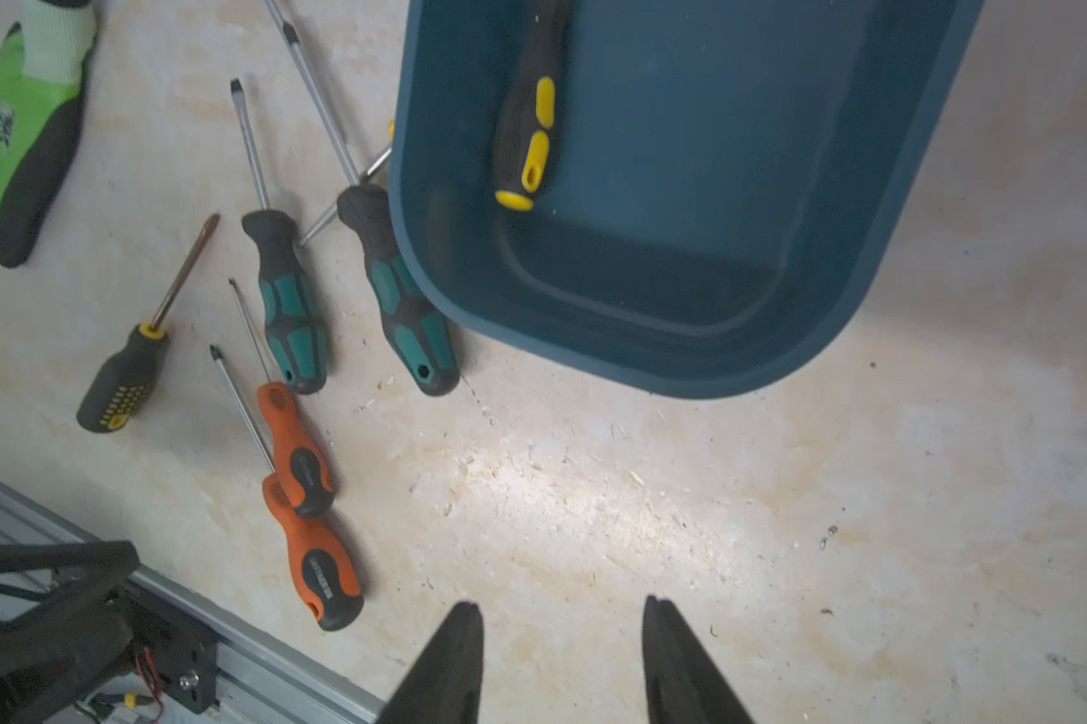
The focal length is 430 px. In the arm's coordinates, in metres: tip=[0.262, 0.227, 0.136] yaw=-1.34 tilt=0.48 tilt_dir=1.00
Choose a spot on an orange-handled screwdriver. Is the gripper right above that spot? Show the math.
Orange-handled screwdriver: pixel (320, 564)
Where the gripper would land: (653, 440)
Offset right in the image ≈ -0.190 m
Offset up in the image ≈ -0.084 m
Image right, in the arm's axes = (cos(yaw), sin(yaw)) = (cos(-1.34), sin(-1.34)) = (0.229, -0.973)
Image up, in the arm's axes = (-sin(yaw), cos(yaw)) = (0.973, 0.229)
Move = offset right × image right + offset up × image up = -0.190 × (0.229, -0.973) + (-0.084) × (0.973, 0.229) = (-0.125, 0.166) m
Goal = tip + move = (0.262, 0.227) + (-0.125, 0.166) = (0.137, 0.393) m
Distance to move = √((-0.125)² + 0.166²) = 0.208 m
Lined up (within 0.02 m)? 0.208 ≥ 0.02, so no
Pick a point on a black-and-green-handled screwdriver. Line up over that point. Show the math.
Black-and-green-handled screwdriver: pixel (290, 303)
Where the gripper would land: (653, 440)
Offset right in the image ≈ -0.200 m
Offset up in the image ≈ 0.061 m
Image right, in the arm's axes = (cos(yaw), sin(yaw)) = (cos(-1.34), sin(-1.34)) = (0.229, -0.973)
Image up, in the arm's axes = (-sin(yaw), cos(yaw)) = (0.973, 0.229)
Move = offset right × image right + offset up × image up = -0.200 × (0.229, -0.973) + 0.061 × (0.973, 0.229) = (0.014, 0.209) m
Goal = tip + move = (0.262, 0.227) + (0.014, 0.209) = (0.276, 0.436) m
Distance to move = √(0.014² + 0.209²) = 0.209 m
Lined up to begin with (within 0.02 m)? 0.209 ≥ 0.02, so no
